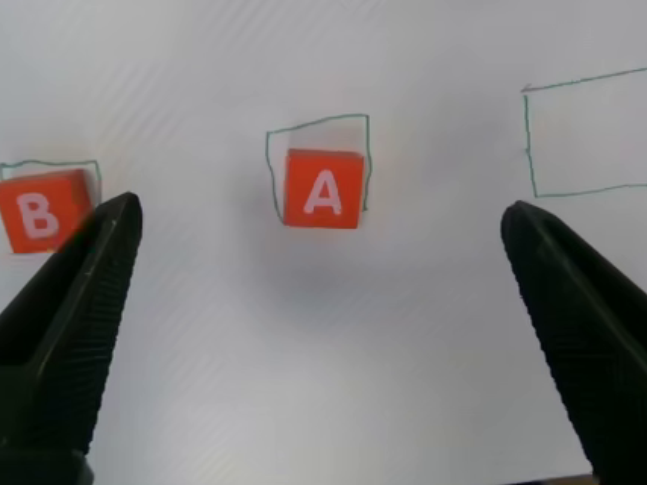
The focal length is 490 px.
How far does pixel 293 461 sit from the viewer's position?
0.821 feet

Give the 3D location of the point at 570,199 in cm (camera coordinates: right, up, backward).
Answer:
(10.8, 1.9, -22.5)

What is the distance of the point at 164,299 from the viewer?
21.4cm

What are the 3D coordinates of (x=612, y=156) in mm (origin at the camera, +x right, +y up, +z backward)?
(124, 37, -221)

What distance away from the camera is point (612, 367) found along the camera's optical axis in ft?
0.284

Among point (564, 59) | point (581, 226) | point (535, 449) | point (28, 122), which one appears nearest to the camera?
point (28, 122)

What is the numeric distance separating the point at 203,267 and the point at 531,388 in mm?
173

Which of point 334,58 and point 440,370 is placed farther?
point 440,370

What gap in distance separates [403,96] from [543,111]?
0.196 feet

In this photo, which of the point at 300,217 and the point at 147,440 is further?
the point at 147,440

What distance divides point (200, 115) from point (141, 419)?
14.7 cm

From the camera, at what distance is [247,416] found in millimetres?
238

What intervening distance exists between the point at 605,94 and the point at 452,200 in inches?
2.96

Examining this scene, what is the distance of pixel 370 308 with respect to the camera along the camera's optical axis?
0.751 ft

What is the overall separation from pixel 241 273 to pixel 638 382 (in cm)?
15.9

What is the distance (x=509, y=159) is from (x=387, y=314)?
8.6cm

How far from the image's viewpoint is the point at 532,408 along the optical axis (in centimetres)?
25.9

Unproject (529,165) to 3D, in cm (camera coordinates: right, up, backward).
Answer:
(8.8, 3.3, -21.7)

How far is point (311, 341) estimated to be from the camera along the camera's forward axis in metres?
0.230

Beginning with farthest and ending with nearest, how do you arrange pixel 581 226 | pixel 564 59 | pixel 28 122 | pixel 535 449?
pixel 535 449 > pixel 581 226 > pixel 564 59 > pixel 28 122

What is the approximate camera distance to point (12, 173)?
188mm

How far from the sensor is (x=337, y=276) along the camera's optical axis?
0.222m
